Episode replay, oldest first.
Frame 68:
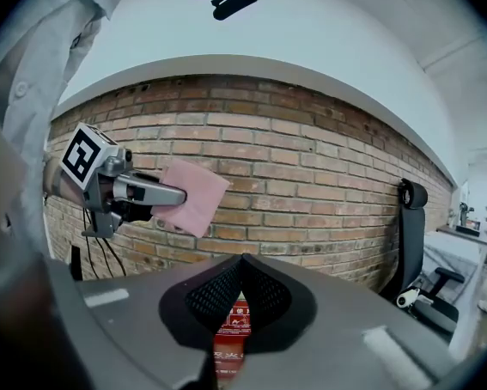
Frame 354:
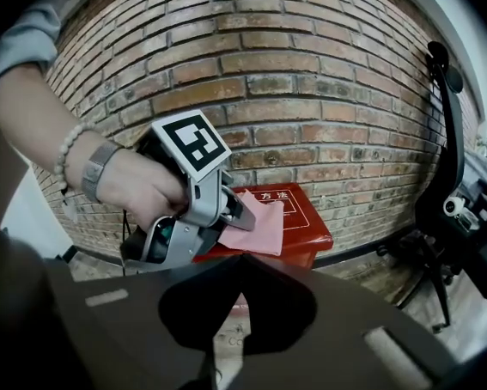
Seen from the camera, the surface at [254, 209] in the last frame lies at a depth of 234 millimetres.
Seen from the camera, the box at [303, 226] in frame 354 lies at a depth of 220 millimetres.
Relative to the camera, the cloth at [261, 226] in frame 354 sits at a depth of 218 millimetres.
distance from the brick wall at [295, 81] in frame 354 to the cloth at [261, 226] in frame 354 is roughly 340 millimetres
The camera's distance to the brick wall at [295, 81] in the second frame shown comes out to 237 millimetres.
